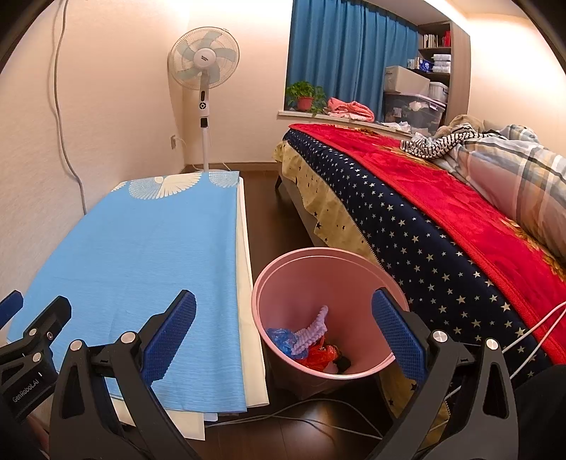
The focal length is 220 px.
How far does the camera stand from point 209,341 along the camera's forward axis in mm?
228

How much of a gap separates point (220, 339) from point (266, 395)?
0.288 ft

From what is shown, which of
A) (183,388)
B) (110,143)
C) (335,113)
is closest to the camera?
(183,388)

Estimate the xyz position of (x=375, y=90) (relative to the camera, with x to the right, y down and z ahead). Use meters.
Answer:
(1.070, -1.650, 1.956)

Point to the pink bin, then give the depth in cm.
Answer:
(353,262), 39.6 cm

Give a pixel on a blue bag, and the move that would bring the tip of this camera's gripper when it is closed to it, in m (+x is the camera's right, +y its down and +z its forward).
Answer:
[281, 335], offset (-0.004, 0.164, 0.260)

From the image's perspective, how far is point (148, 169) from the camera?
2.914ft

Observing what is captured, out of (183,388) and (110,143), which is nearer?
(183,388)

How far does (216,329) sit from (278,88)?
1654 millimetres

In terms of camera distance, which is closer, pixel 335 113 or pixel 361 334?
pixel 361 334

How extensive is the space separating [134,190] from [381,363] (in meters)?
0.758

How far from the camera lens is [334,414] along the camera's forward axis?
36.4 cm

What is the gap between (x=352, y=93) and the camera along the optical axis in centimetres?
197.2

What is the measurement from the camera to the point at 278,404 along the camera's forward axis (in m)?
0.379

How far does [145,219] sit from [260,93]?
4.507 ft

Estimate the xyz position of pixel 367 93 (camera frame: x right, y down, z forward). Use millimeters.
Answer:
(979, -1597, 1996)

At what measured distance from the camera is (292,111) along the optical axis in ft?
4.983

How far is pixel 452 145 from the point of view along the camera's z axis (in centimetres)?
56.3

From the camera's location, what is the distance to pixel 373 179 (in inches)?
16.41
